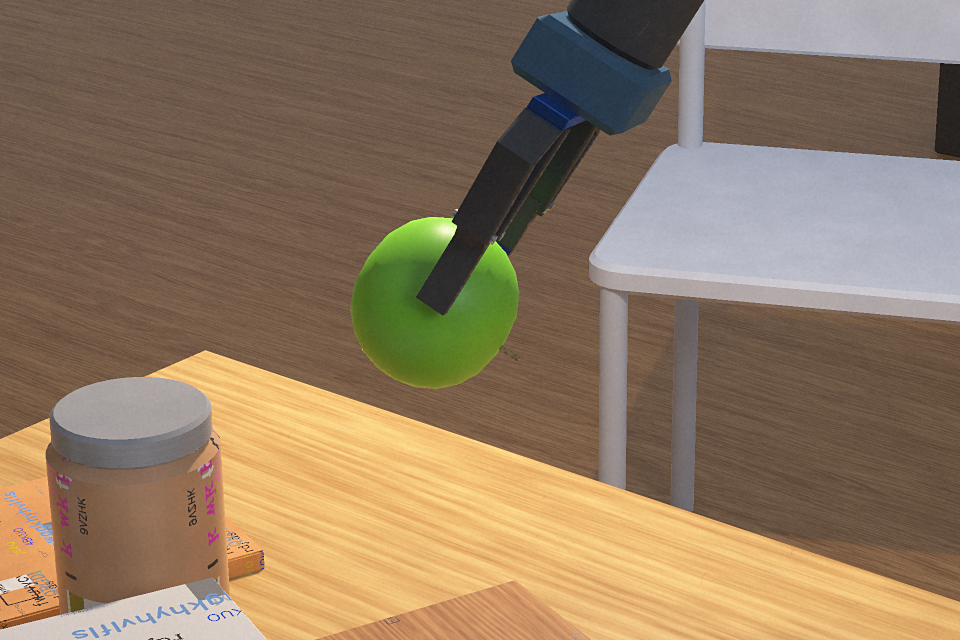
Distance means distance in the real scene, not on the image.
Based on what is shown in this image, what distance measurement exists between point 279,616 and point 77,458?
180mm

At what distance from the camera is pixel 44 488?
128.4cm

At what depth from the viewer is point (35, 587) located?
1179 mm

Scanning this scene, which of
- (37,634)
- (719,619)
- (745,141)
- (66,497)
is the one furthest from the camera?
(745,141)

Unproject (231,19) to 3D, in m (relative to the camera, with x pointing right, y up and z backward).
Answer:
(-0.533, 0.645, -4.971)

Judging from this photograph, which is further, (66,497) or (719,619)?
(719,619)

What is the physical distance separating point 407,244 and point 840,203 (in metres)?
1.432

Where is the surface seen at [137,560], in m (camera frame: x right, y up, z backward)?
(-0.154, -0.108, -1.042)

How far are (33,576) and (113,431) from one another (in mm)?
189

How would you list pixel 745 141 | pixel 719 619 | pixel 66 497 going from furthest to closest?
pixel 745 141
pixel 719 619
pixel 66 497

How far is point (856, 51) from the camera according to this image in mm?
2531

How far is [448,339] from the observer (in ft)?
3.466

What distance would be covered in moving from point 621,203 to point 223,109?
0.910 m

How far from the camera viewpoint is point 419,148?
13.519 feet

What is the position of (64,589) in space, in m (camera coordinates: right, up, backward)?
(-0.191, -0.124, -1.067)

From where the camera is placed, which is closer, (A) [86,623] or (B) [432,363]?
(A) [86,623]

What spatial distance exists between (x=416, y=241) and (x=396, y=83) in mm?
3467

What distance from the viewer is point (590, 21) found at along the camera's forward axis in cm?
102.9

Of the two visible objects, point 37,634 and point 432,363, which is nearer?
point 37,634

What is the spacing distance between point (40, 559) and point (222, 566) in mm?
169

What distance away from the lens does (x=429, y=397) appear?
3.113 meters

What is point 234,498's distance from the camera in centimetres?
129.4

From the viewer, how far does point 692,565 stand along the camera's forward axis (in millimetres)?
1214
